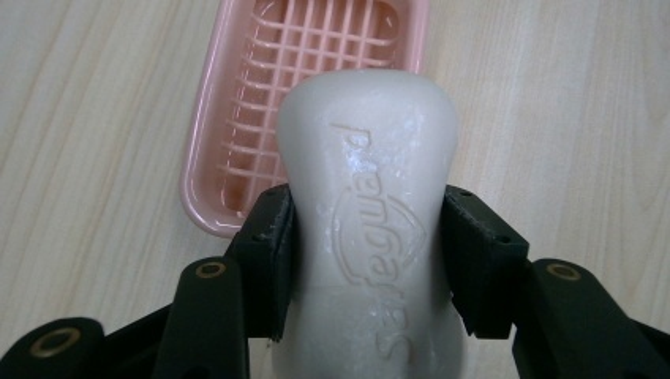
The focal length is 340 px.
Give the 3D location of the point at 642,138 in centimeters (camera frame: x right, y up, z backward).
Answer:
(15.0, 2.5, -16.7)

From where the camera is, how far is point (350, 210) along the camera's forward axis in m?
0.075

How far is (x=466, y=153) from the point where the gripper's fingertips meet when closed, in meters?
0.079

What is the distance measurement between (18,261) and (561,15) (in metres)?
0.291

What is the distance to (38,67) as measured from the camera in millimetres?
169

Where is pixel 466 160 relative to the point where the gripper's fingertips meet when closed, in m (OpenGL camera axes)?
(0.054, 0.022, -0.051)

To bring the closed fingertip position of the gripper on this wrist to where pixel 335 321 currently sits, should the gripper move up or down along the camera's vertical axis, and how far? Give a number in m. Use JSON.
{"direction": "down", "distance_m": 0.020}

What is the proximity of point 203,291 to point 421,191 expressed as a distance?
4.9cm

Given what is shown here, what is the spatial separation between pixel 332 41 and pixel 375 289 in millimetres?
133

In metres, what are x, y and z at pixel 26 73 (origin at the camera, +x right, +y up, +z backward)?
(-0.153, 0.058, -0.169)

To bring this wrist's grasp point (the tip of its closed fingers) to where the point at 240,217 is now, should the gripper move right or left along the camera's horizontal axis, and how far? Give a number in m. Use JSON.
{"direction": "left", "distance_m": 0.047}

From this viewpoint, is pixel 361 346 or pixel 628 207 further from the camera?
pixel 628 207

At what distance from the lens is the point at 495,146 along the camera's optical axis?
16.6cm

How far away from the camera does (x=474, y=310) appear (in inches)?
2.85

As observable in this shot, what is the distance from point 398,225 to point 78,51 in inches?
7.40

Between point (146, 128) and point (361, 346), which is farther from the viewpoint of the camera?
point (146, 128)

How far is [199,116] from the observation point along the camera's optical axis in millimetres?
135

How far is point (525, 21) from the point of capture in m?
0.173

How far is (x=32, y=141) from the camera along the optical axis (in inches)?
6.50

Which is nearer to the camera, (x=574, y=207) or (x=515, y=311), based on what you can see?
(x=515, y=311)

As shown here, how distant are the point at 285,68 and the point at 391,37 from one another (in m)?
0.054

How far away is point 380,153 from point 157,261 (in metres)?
0.131

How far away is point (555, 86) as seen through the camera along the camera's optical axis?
6.66 inches

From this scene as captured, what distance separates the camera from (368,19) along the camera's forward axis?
0.167 m

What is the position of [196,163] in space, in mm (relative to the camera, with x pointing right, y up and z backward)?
(-54, 10, -133)
